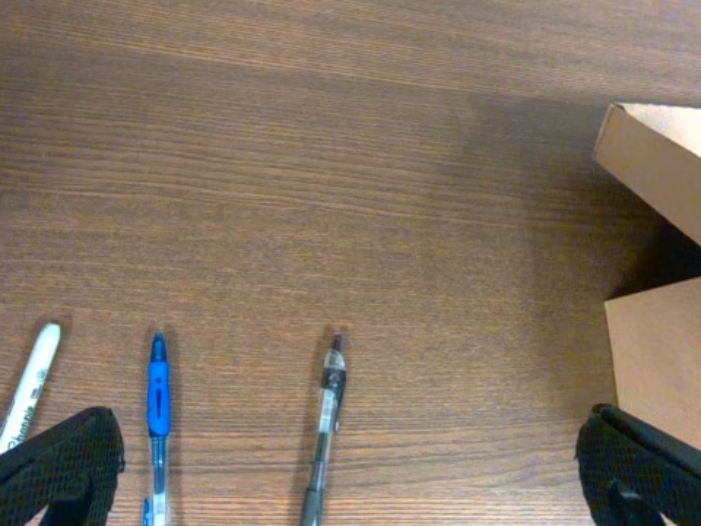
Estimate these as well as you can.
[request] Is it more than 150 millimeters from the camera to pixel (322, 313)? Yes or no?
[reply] Yes.
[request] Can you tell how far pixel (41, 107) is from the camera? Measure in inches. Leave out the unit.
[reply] 12.1
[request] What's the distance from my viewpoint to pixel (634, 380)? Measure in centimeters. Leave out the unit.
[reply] 30.1
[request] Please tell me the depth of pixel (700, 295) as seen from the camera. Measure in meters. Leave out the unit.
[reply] 0.253
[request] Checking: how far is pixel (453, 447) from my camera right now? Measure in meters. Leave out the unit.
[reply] 0.290
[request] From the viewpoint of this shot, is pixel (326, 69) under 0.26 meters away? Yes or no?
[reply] No.
